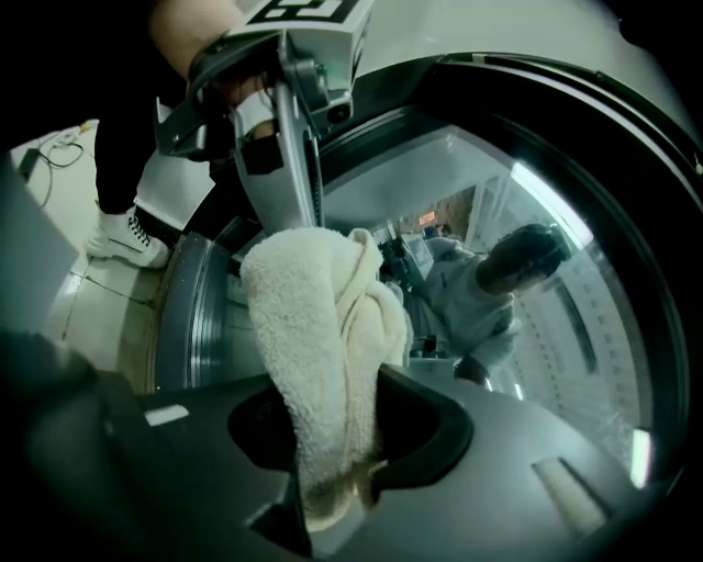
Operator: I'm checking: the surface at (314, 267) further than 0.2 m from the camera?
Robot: Nope
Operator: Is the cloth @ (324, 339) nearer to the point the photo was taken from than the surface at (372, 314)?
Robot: Yep
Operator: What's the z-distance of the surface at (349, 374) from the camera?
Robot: I'd estimate 8 cm.
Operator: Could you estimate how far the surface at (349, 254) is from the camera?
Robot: Depth: 9 cm.
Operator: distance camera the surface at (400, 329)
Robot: Maybe 10 cm.
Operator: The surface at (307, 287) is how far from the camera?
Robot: The camera is 7 cm from the surface at (307, 287).
